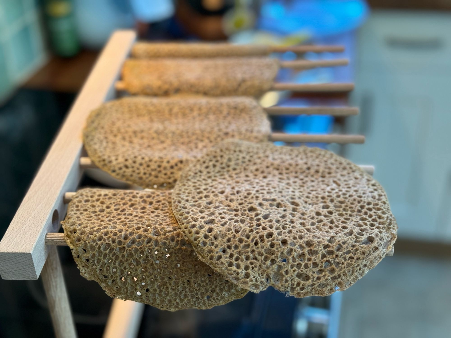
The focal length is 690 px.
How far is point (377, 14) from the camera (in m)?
1.65
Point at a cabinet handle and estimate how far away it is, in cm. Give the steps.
Position in the image: (414, 43)
Opposite edges: (385, 42), (443, 44)
Apparent size = sqrt((443 - 385)^2 + (44 - 42)^2) = 58 px
Physical size: about 13.8 cm
Distance from the camera = focal length * physical size / apparent size = 690 * 13.8 / 58 = 164.2 cm
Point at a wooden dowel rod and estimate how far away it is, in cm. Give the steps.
Position in the image: (61, 241)
Opposite edges: (45, 238), (394, 249)
Apparent size = sqrt((394 - 45)^2 + (249 - 238)^2) = 349 px
Physical size: about 30.8 cm
Distance from the camera = focal length * physical size / apparent size = 690 * 30.8 / 349 = 60.9 cm
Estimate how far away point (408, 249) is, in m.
1.99
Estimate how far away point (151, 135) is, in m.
0.75
